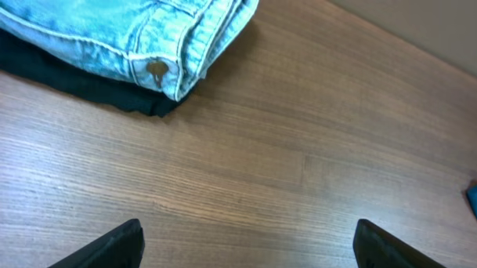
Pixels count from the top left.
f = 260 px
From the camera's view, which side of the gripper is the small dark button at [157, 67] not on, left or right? right
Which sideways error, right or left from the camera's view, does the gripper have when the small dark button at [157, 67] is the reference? right
